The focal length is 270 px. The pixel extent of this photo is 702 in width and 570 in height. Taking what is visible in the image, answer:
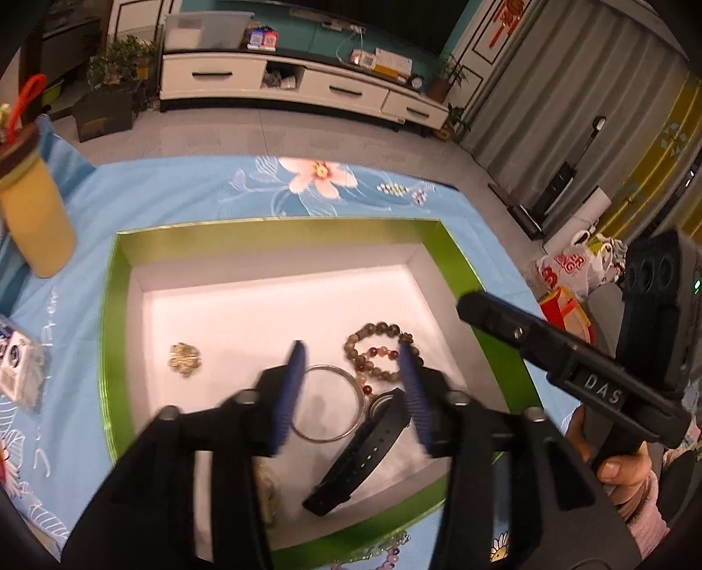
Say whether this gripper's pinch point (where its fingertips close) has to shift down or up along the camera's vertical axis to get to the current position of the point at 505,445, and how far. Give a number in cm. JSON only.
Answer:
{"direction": "down", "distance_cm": 1.8}

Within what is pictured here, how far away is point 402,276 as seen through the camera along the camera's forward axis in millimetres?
288

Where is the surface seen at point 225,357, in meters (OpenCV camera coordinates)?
(-0.092, 0.058, 0.177)

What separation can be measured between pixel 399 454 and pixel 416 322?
128 mm

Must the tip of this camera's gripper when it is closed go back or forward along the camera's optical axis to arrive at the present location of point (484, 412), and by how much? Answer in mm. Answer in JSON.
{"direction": "back", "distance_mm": 63}

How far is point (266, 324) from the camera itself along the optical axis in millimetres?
205

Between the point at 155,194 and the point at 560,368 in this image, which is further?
the point at 155,194

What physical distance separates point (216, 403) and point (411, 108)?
2084 millimetres

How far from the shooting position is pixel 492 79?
5.680 feet

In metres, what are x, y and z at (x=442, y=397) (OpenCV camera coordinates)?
(0.030, 0.039, 0.079)

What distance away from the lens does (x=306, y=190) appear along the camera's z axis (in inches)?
12.73

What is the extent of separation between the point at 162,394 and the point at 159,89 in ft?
5.78

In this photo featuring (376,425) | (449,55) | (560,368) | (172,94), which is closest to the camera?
(560,368)

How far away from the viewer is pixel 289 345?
20.1cm

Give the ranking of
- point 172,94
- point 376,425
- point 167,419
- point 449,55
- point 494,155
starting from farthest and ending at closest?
point 494,155 > point 449,55 > point 172,94 > point 376,425 > point 167,419

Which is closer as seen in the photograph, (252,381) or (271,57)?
(252,381)

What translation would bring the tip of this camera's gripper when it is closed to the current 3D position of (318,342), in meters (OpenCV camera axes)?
(-0.026, 0.017, 0.081)

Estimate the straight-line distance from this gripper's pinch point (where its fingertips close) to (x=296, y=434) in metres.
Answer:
0.09

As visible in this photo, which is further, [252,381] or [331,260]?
[331,260]

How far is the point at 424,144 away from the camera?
1936 mm

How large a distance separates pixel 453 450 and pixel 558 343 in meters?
0.07

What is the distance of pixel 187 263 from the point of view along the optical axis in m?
0.17

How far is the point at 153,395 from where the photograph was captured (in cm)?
13.8

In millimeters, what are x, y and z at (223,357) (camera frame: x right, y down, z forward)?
(-93, 58, 176)

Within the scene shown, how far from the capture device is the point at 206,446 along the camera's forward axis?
6.0cm

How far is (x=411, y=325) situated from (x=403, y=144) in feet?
6.02

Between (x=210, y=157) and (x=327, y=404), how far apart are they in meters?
0.32
